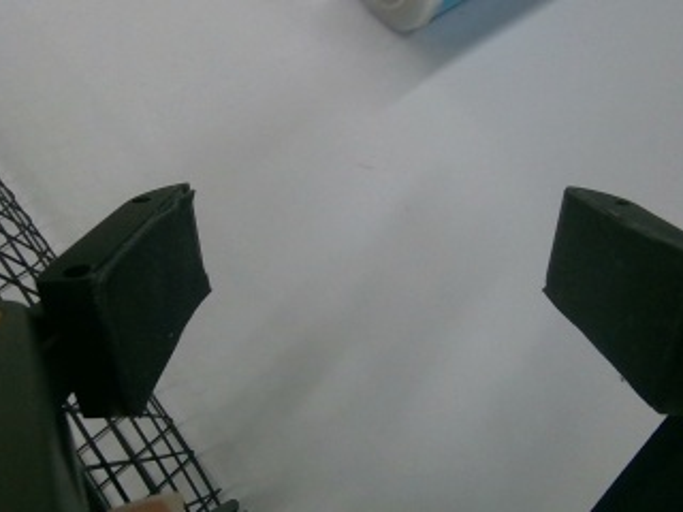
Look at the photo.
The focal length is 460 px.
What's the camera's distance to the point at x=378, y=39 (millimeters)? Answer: It's 204 mm away.
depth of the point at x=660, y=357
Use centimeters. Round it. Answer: I'd say 8 cm.
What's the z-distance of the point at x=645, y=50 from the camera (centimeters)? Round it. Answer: About 20 cm.
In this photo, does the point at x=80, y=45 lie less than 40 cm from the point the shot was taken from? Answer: yep
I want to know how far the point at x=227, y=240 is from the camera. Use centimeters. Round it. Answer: 17 cm, roughly.
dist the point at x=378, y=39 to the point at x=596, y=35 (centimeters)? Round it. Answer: Roughly 10 cm.
